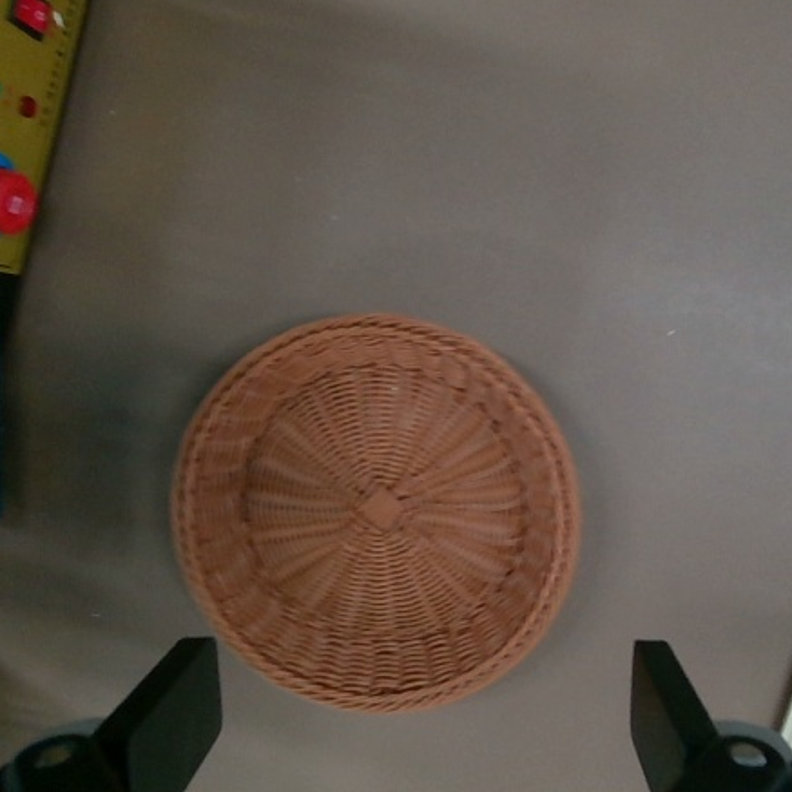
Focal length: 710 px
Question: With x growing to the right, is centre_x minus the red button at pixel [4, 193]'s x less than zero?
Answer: No.

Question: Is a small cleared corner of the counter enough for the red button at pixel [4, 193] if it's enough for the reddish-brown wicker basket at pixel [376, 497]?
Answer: Yes.

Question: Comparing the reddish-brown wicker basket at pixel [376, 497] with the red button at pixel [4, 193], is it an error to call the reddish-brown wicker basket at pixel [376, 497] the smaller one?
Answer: Yes.

